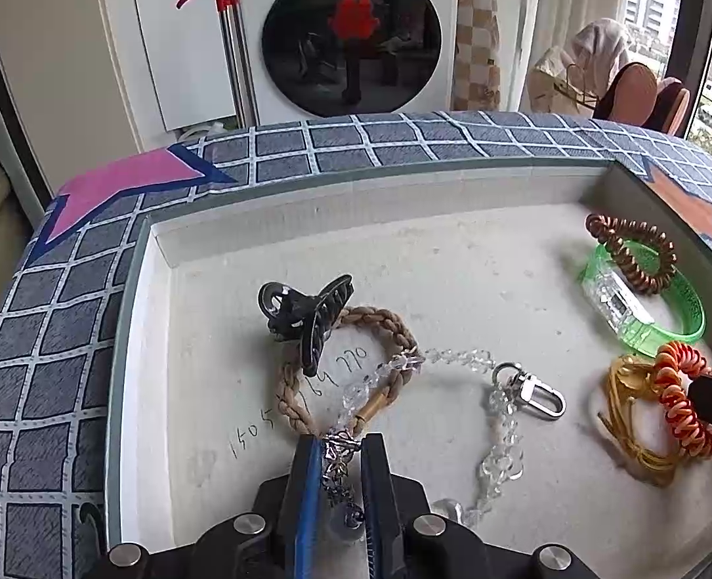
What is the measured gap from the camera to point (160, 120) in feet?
3.203

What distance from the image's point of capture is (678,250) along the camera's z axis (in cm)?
18.5

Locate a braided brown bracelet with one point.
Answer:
[384,317]

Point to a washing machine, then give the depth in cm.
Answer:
(351,25), 91.7 cm

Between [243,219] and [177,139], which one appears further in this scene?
[177,139]

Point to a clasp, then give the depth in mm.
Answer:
(529, 392), 137 mm

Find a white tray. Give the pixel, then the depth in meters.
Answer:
(121, 366), 0.120 meters

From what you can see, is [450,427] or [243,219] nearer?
[450,427]

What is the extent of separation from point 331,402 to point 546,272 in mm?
127

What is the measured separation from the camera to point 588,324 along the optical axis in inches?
6.53

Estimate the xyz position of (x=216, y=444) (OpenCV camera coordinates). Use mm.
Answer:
(-50, 54, 130)

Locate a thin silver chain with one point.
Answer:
(338, 466)

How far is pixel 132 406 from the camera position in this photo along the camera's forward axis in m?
0.116

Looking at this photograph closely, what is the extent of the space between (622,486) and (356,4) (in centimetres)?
112.9

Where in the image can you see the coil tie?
[680,401]

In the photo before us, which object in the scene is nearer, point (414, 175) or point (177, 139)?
point (414, 175)

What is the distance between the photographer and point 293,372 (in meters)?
0.144

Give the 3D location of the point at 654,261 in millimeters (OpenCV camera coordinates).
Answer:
(166, -22, 182)

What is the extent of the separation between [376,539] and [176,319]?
0.141 meters

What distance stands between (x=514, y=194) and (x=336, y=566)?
212 millimetres

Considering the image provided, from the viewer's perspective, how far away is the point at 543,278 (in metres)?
0.187

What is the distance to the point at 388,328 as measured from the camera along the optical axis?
0.157m

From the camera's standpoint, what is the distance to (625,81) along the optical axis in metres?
0.610
